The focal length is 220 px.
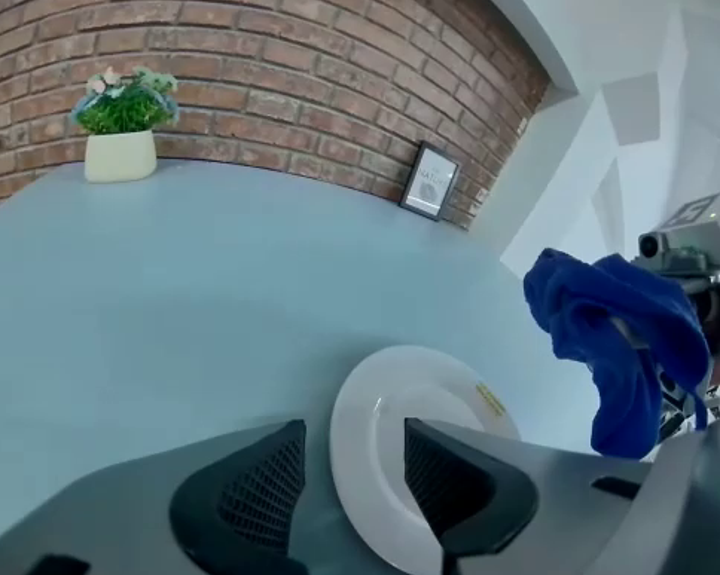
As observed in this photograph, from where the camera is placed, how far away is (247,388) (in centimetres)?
11.7

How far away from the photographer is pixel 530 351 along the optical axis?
288 millimetres

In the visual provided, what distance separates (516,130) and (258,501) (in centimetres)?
105.7

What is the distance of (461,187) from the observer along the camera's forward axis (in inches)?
28.89

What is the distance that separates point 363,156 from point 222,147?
0.346 metres

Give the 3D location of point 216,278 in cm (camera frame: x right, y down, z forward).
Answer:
(-12.5, -1.0, 17.7)

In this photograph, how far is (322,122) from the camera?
47.3 centimetres

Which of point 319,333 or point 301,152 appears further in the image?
point 301,152

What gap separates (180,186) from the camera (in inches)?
11.38

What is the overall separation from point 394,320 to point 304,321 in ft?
0.306

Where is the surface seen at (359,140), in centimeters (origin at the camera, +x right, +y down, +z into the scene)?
(-0.1, -37.9, 53.1)

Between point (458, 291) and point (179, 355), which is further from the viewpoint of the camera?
point (458, 291)

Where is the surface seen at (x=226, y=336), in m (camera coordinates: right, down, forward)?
(-0.092, 0.032, 0.138)

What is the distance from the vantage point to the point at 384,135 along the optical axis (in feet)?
1.779

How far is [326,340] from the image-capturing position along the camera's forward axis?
0.169 metres

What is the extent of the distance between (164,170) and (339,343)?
1.541 feet

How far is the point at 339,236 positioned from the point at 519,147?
2.709 feet

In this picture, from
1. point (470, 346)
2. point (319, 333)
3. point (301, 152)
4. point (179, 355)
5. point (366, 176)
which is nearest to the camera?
point (179, 355)

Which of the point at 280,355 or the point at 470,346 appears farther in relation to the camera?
the point at 470,346

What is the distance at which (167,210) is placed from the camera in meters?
0.228

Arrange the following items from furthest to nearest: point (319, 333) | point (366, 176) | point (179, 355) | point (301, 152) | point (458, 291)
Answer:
point (366, 176) → point (301, 152) → point (458, 291) → point (319, 333) → point (179, 355)

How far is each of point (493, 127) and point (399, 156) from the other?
36.6 centimetres

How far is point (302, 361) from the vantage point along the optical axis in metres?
0.147
